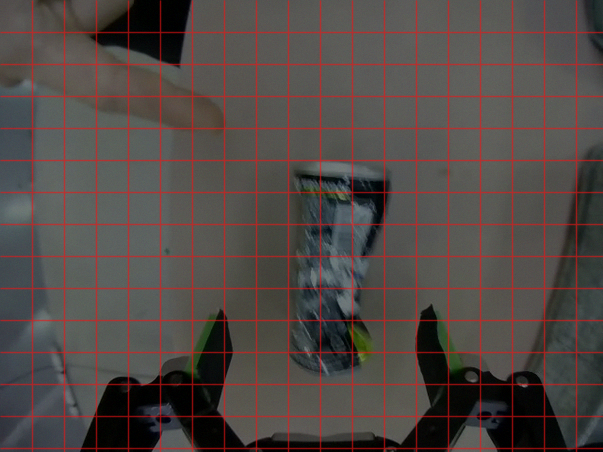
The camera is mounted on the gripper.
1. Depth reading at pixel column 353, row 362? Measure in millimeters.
175
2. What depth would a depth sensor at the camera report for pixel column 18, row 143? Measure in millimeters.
1066
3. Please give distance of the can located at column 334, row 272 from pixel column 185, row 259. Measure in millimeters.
106
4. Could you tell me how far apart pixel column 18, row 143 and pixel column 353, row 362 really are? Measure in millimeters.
1609
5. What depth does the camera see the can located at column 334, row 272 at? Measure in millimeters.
168
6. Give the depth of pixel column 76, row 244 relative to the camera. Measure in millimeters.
1193
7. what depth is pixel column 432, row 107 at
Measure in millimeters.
185
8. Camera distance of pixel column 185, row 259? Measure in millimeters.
217
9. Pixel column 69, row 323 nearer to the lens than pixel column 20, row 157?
Nope.
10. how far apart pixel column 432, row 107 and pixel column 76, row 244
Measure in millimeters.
1440
